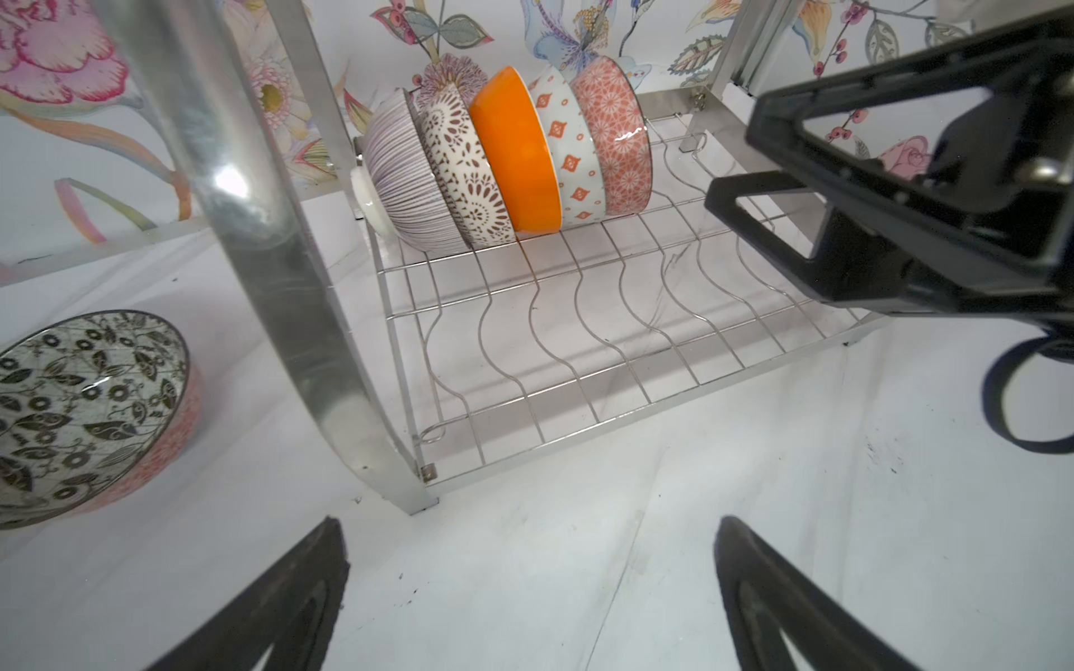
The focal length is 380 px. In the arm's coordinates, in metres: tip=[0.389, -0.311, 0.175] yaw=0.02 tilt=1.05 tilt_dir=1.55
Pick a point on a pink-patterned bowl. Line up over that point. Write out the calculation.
Pink-patterned bowl: at (98, 381)
Where the gripper would land: (509, 571)
Offset right in the image ~ -0.278 m
Offset up in the image ~ 0.103 m
Image right, in the arm's axes = (cos(yaw), sin(yaw)) = (cos(0.02), sin(0.02)) = (1.000, 0.020)
Image up, in the arm's axes = (-sin(yaw), cos(yaw)) = (-0.020, 1.000)
Move = offset right * image right + offset up * image up = -0.278 * (1.000, 0.020) + 0.103 * (-0.020, 1.000) = (-0.280, 0.097) m
Target = tip + move = (0.389, -0.311) + (-0.280, 0.097) = (0.109, -0.214) m
Distance to move = sqrt((-0.280)**2 + 0.097**2) = 0.296 m
Lined up to begin with (within 0.02 m)? 0.296 >= 0.02, so no
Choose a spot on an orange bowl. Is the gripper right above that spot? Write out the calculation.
Orange bowl: at (501, 108)
Where the gripper would land: (509, 571)
Offset right in the image ~ -0.015 m
Offset up in the image ~ 0.240 m
Image right, in the arm's axes = (cos(yaw), sin(yaw)) = (cos(0.02), sin(0.02)) = (1.000, 0.020)
Image up, in the arm's axes = (-sin(yaw), cos(yaw)) = (-0.020, 1.000)
Move = offset right * image right + offset up * image up = -0.015 * (1.000, 0.020) + 0.240 * (-0.020, 1.000) = (-0.020, 0.240) m
Target = tip + move = (0.389, -0.311) + (-0.020, 0.240) = (0.369, -0.071) m
Distance to move = sqrt((-0.020)**2 + 0.240**2) = 0.241 m
Lined up (within 0.02 m)? 0.241 >= 0.02, so no
